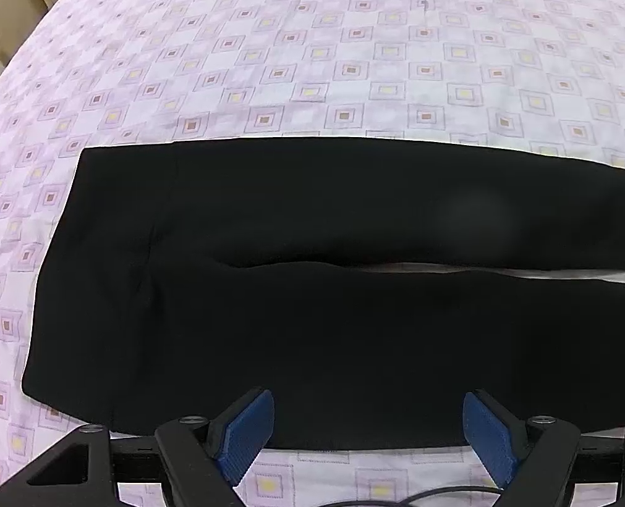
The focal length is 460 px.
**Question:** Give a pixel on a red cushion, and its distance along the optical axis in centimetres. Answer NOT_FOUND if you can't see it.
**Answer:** NOT_FOUND

**Question:** What's the depth to the pants at [373, 312]? Roughly is fine. Answer NOT_FOUND if you can't see it.
**Answer:** 26 cm.

**Question:** Straight-line distance, the point at [260, 136] to the point at [624, 309]? Roughly is fine.
**Answer:** 30 cm.

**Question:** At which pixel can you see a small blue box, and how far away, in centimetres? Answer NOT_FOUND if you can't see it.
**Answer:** NOT_FOUND

